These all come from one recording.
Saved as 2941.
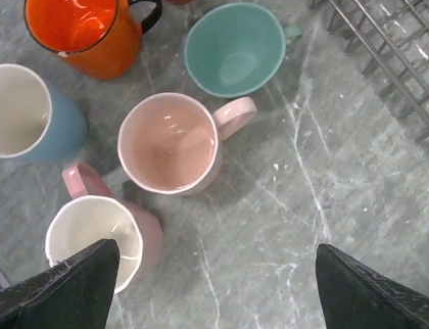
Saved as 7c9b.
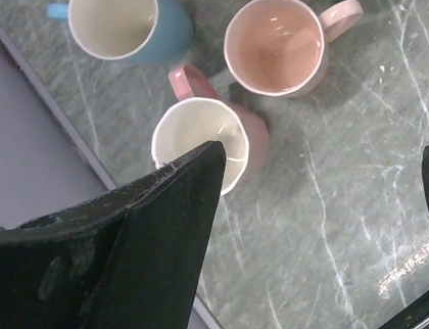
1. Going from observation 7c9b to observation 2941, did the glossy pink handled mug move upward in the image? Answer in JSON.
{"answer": "no"}
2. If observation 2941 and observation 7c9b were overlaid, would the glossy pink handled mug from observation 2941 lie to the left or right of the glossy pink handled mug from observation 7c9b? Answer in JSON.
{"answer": "left"}
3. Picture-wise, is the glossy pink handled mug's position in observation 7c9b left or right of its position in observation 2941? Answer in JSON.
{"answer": "right"}
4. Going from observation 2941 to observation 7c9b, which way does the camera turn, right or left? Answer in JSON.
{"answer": "left"}
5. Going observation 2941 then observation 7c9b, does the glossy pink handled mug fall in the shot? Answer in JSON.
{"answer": "no"}
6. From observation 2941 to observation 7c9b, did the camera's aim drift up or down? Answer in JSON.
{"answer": "down"}
